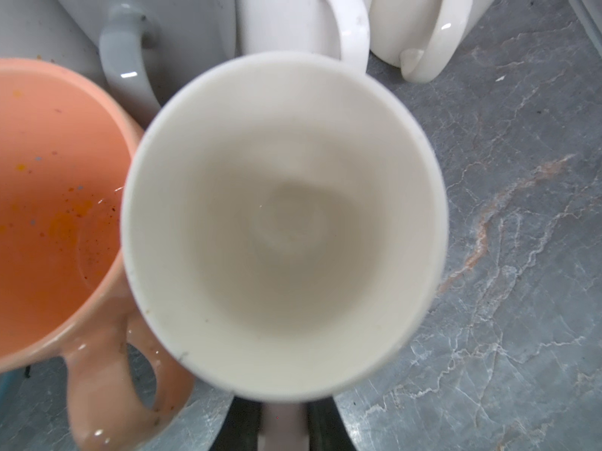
Looking at this photo, what's the depth of the surface at (492, 225)?
a: 0.183 m
b: 0.095 m
c: 0.049 m
a

Where along the depth axis is the surface at (119, 412), counting from the camera?
a: 0.039 m
b: 0.068 m
b

how much farther is the surface at (483, 354) compared to the surface at (51, 238)
a: 0.021 m
b: 0.038 m
b

Need the farther of the surface at (426, 388) and the surface at (236, 100) from the camera.
a: the surface at (426, 388)
b: the surface at (236, 100)
a

Next, the distance between the surface at (492, 225) and the surface at (236, 100).
a: 0.095 m
b: 0.190 m
c: 0.134 m
d: 0.269 m
b

Need depth of the surface at (408, 55) from the camera.
a: 0.116 m
b: 0.176 m
b

Between the surface at (426, 388) and the surface at (408, 55), what's the distance?
a: 0.059 m
b: 0.032 m
c: 0.202 m
d: 0.109 m
c

